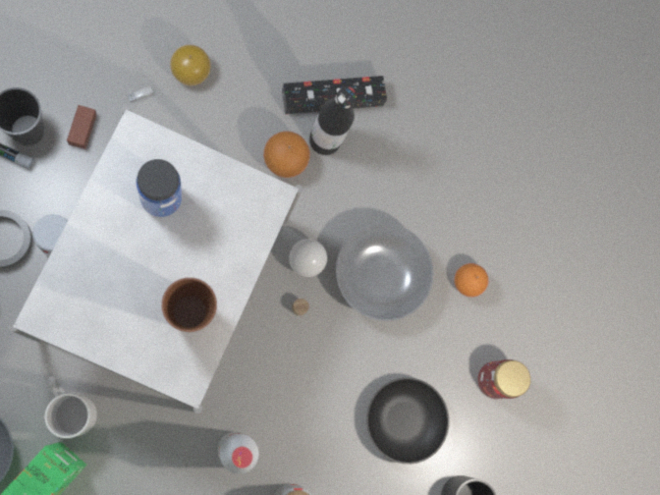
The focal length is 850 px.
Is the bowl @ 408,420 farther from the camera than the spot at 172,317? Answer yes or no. yes
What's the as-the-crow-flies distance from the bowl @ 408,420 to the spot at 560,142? 0.61 m
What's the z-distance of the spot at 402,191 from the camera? 1.59 m
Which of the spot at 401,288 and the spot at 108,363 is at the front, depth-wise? the spot at 108,363
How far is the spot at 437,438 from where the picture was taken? 1.49 m
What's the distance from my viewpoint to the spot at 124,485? 1.42 m
